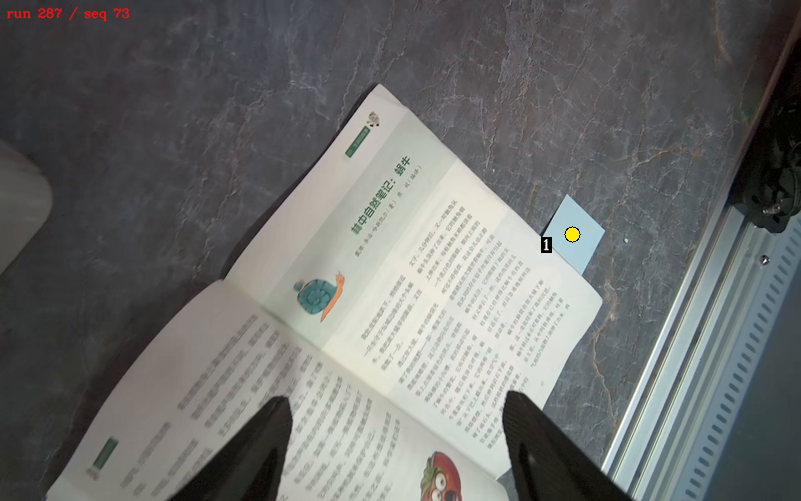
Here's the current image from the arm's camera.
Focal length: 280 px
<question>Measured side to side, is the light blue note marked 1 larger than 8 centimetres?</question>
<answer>No.</answer>
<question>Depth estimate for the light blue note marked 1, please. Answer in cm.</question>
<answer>About 25.0 centimetres.</answer>
